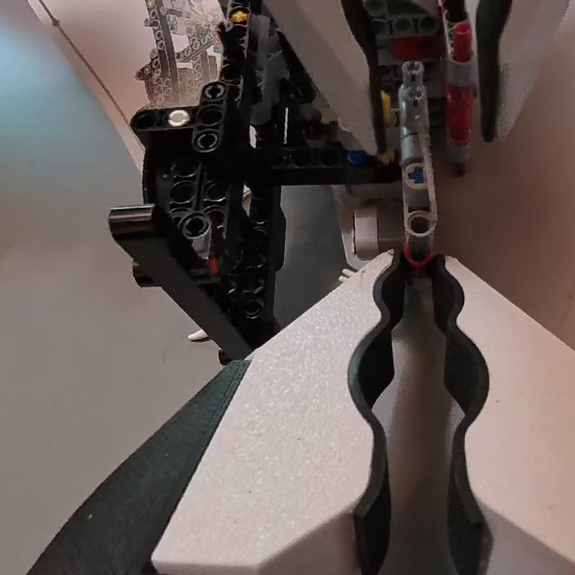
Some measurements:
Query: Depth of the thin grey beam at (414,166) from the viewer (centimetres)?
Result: Approx. 12.6 centimetres
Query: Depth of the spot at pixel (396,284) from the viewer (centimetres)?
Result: Approx. 12.5 centimetres
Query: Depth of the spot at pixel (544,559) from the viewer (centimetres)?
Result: Approx. 5.8 centimetres
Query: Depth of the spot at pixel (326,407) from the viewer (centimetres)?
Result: Approx. 8.6 centimetres
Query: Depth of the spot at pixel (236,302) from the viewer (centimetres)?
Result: Approx. 14.6 centimetres
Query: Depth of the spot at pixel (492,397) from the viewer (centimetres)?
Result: Approx. 8.1 centimetres
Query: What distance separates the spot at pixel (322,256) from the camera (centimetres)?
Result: Approx. 19.4 centimetres
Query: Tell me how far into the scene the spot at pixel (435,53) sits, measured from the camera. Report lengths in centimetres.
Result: Approx. 16.9 centimetres
